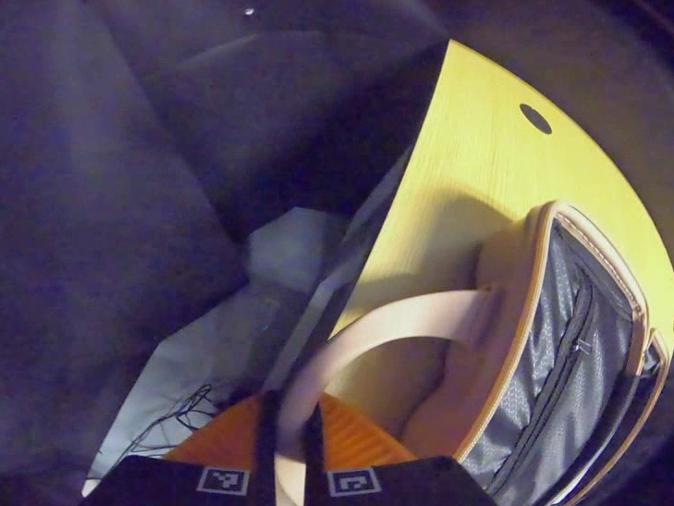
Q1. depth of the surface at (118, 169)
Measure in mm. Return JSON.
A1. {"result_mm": 235}

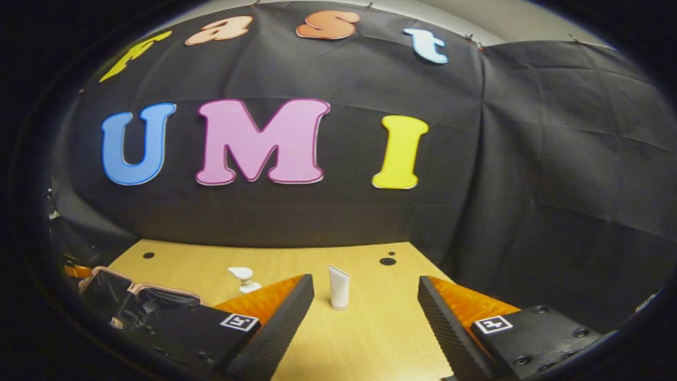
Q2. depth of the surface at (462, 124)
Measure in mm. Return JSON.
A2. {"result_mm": 789}

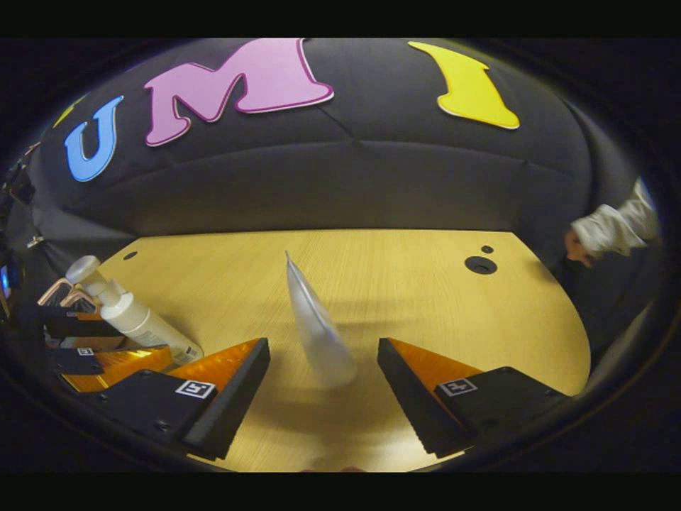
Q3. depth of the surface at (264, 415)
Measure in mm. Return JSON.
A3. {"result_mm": 146}

